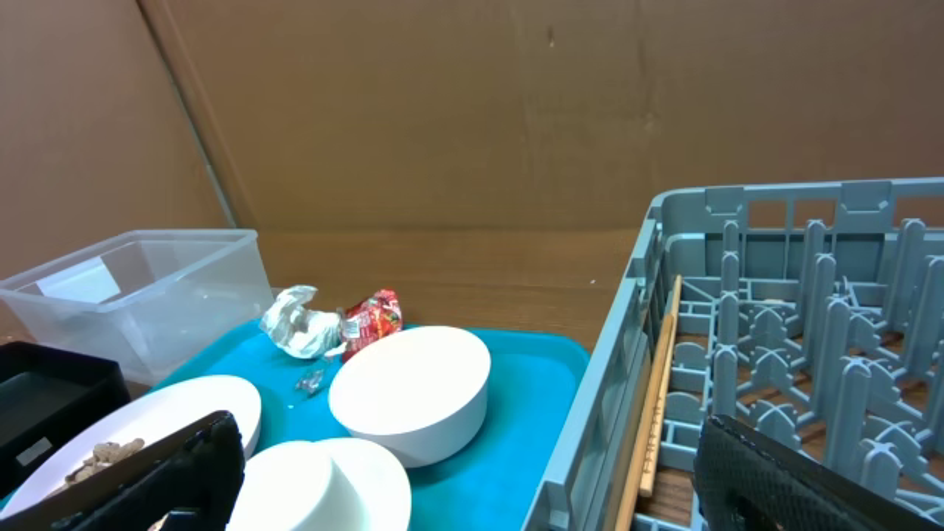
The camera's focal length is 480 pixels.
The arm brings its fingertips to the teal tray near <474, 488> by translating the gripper 0.3 cm to the right, 18.9 cm down and 14.8 cm forward.
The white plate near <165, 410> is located 45.0 cm from the end effector's fingertips.
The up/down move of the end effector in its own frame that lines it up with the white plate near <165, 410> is 23.3 cm down.
